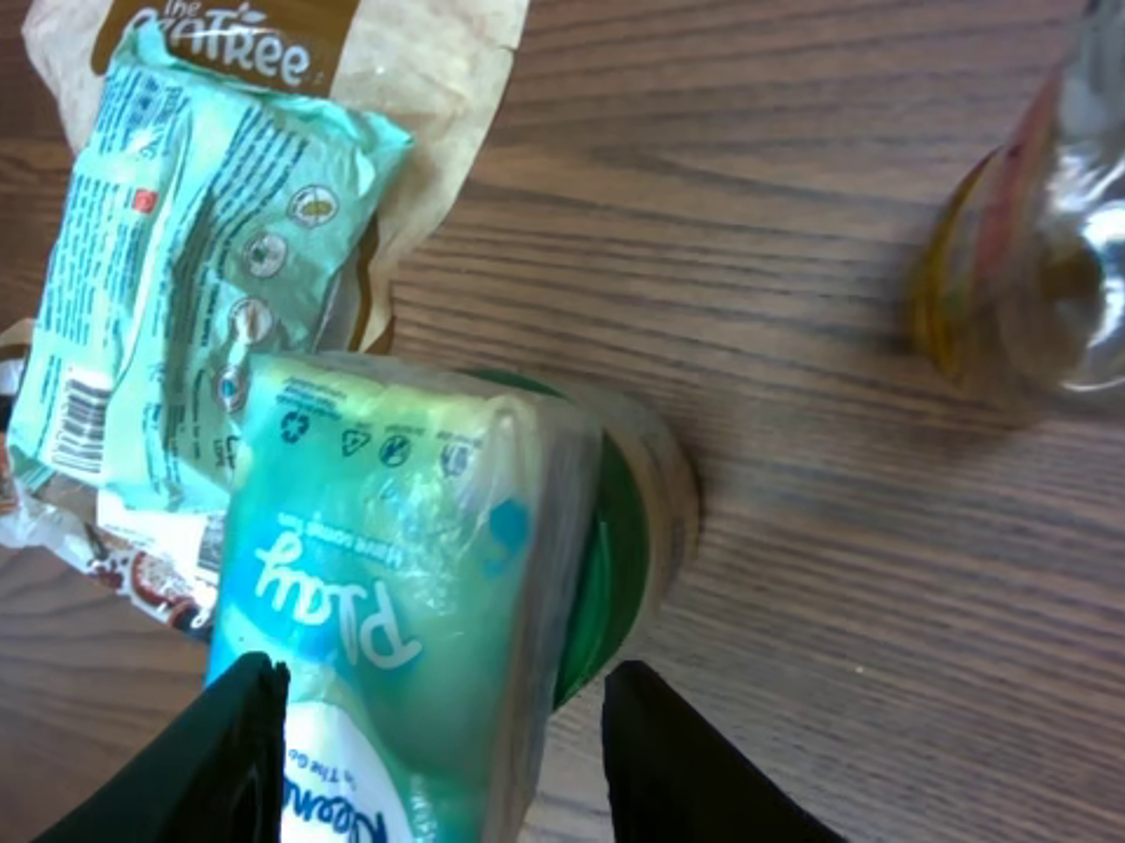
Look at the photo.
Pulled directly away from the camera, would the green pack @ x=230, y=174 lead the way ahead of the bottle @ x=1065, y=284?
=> Yes
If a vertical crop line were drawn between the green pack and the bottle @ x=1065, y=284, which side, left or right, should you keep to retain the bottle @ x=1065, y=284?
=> Right
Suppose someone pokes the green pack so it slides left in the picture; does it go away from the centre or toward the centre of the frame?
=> Away from the centre
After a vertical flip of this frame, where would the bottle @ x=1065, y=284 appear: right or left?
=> Right
